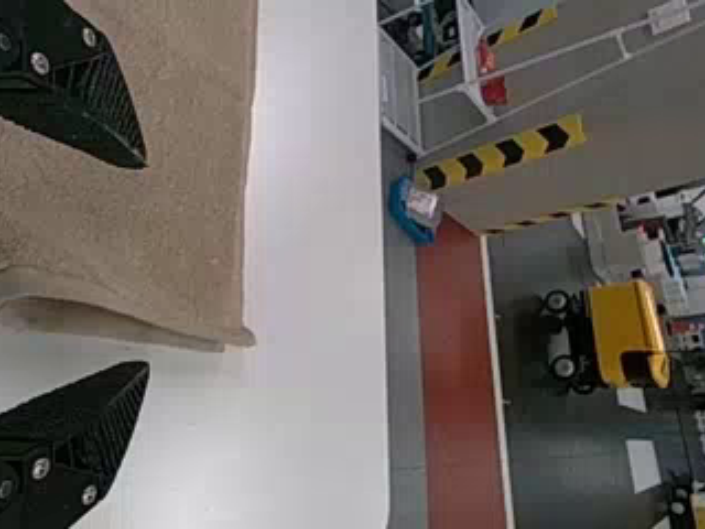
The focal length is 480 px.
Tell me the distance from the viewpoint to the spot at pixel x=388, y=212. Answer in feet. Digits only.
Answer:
7.3
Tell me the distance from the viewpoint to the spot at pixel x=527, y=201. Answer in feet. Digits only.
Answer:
8.6
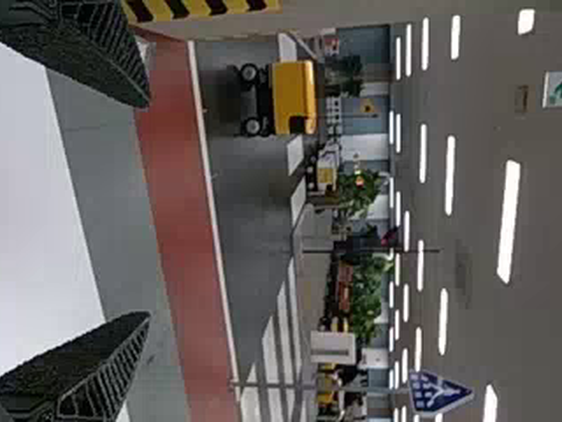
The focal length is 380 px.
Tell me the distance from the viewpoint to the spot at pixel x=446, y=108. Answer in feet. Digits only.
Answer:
20.1
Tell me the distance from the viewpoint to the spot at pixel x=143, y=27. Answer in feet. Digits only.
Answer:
6.8
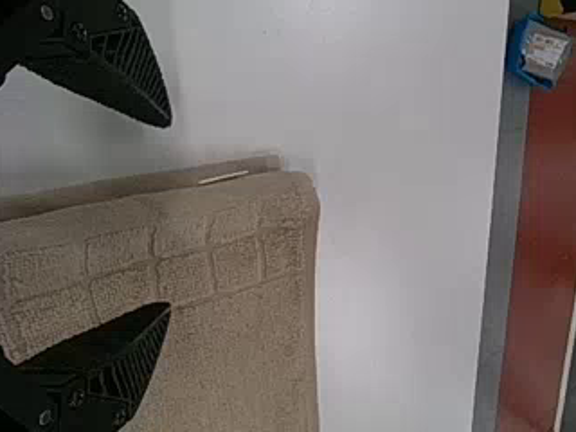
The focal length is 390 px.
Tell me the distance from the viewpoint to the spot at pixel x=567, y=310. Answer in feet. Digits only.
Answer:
8.1
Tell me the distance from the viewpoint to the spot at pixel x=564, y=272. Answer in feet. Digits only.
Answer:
7.5
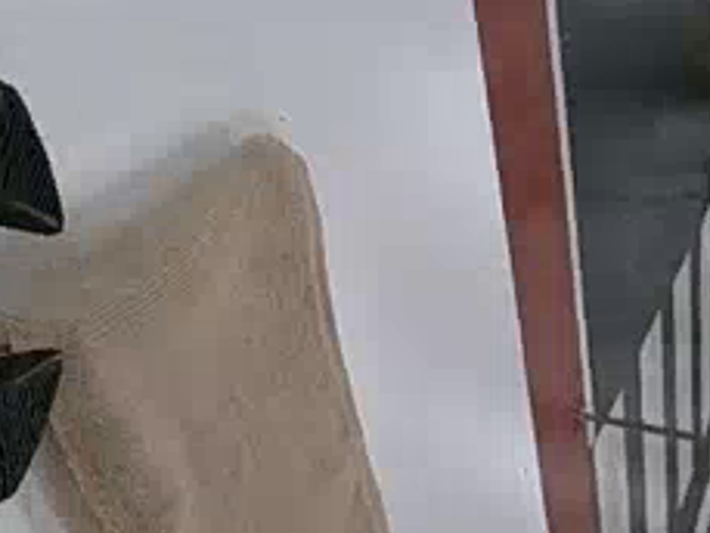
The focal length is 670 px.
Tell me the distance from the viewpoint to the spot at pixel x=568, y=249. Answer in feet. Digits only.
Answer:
10.6
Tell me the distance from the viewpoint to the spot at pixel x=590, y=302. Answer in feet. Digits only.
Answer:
11.7
